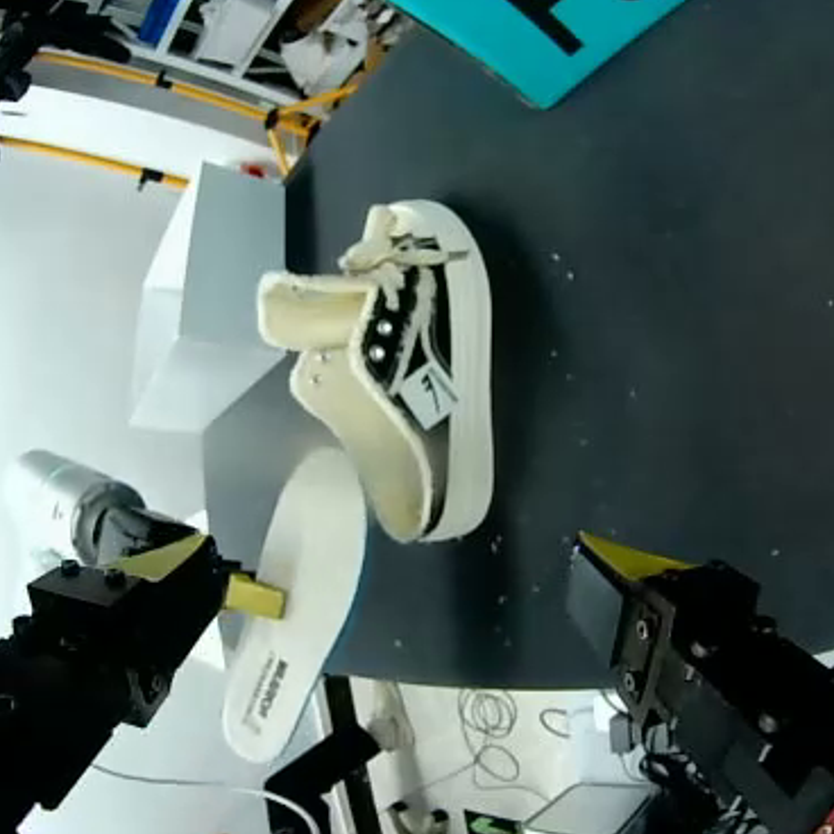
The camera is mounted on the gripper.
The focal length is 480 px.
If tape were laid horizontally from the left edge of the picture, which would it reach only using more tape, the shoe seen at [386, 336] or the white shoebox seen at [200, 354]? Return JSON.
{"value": "the shoe"}
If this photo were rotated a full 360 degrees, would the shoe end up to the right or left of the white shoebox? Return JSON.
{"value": "right"}
